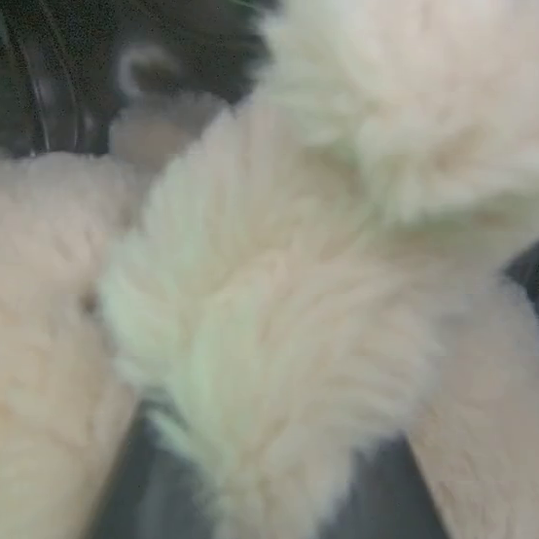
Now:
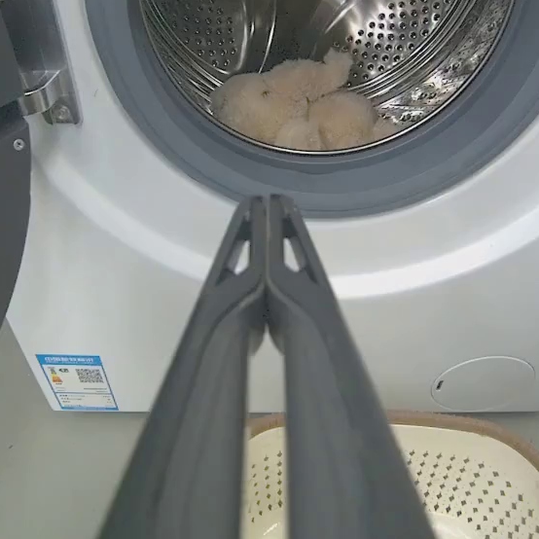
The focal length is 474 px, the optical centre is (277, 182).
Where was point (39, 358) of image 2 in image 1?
out of view
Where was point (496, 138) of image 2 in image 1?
out of view
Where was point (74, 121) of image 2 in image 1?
out of view
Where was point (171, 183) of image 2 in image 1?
out of view
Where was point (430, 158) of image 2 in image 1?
out of view
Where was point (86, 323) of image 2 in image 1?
out of view
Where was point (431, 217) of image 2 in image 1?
out of view
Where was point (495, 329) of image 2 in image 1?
out of view
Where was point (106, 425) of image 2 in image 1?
out of view
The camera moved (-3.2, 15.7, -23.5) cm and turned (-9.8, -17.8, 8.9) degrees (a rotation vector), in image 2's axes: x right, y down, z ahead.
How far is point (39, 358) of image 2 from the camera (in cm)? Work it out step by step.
Match in image 1: out of view, so can't triangulate
Depth by eye ≈ 50.0 cm
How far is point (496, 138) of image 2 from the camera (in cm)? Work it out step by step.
Match in image 1: out of view, so can't triangulate
Depth by eye ≈ 36.7 cm
